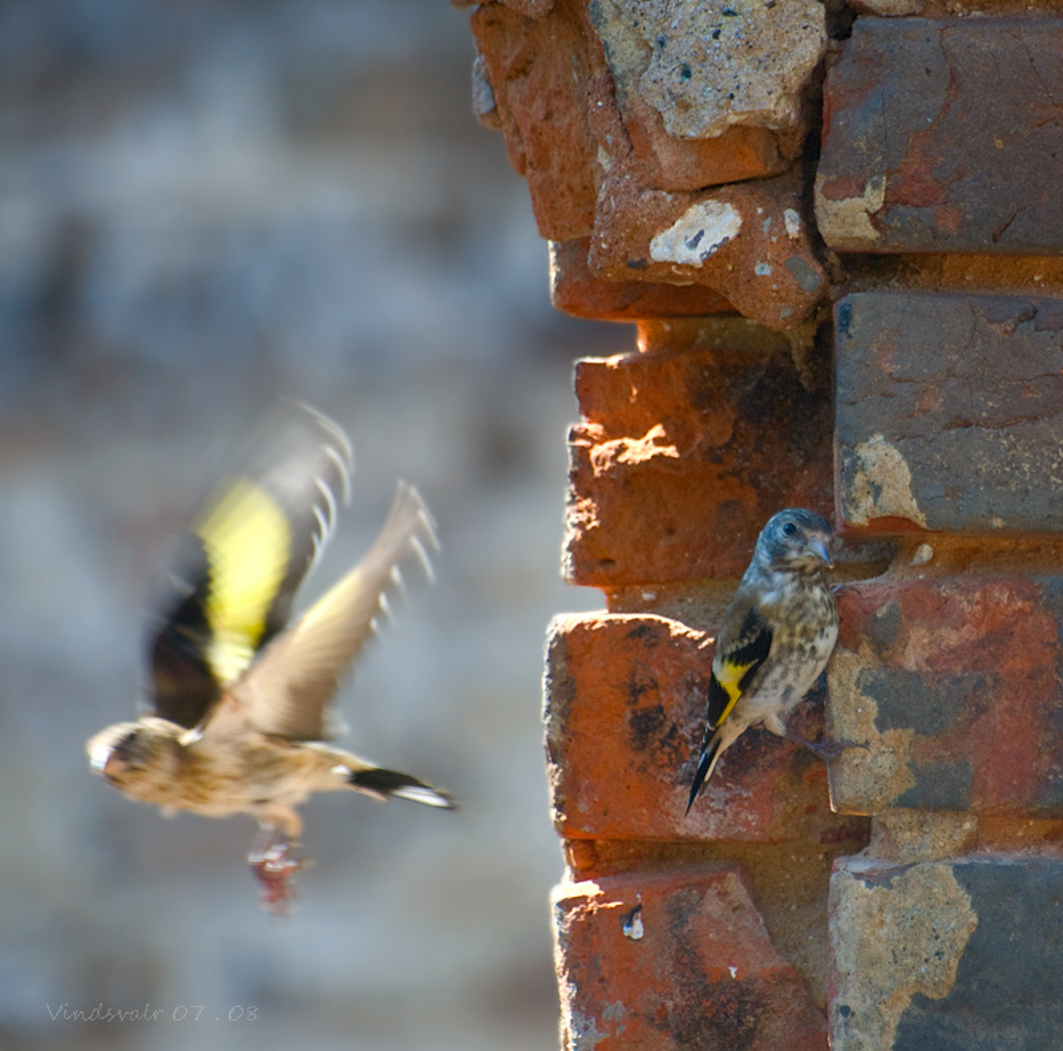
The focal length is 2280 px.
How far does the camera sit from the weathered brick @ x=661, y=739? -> around 28.6 inches
